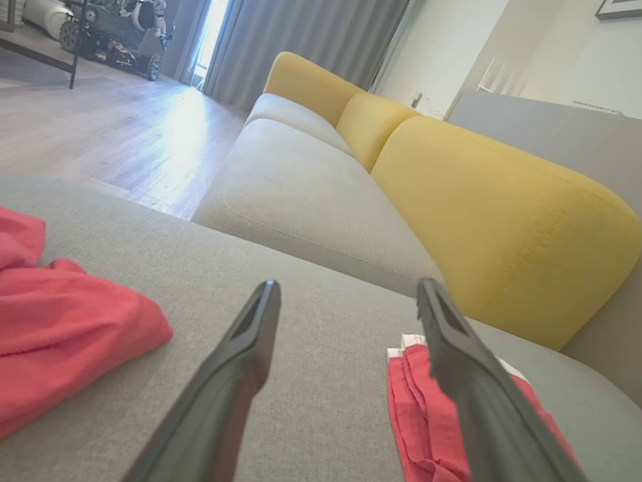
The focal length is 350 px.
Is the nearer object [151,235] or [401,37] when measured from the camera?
[151,235]

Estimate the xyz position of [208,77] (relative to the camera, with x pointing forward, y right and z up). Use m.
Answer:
(3.431, -1.059, 1.556)

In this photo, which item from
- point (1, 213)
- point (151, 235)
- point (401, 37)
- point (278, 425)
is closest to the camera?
point (278, 425)

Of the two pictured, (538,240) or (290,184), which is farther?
(290,184)

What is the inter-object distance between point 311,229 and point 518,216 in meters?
0.444

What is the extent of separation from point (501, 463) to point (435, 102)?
2.242m

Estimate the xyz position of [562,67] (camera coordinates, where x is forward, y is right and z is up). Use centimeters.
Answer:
(154.4, 112.5, 81.5)

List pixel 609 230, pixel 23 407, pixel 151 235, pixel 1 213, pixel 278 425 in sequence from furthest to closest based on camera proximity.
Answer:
pixel 609 230, pixel 151 235, pixel 1 213, pixel 278 425, pixel 23 407

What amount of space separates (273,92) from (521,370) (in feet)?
9.169

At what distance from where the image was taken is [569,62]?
1508mm

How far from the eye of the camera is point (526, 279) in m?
0.690

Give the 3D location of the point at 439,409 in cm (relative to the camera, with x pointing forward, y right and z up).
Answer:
(26.2, 9.4, -13.5)

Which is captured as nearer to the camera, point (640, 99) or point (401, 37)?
point (640, 99)

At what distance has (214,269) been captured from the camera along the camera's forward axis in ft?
1.219

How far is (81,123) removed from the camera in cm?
155.5

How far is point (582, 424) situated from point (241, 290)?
44.8 cm

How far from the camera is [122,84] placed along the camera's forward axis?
2.434 meters

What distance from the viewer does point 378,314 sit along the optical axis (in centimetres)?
42.6

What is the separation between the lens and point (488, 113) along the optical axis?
1525 millimetres

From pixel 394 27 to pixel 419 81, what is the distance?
143.1cm

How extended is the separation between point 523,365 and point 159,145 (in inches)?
70.40

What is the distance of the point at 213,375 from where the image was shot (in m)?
0.073

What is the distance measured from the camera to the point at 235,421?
69mm
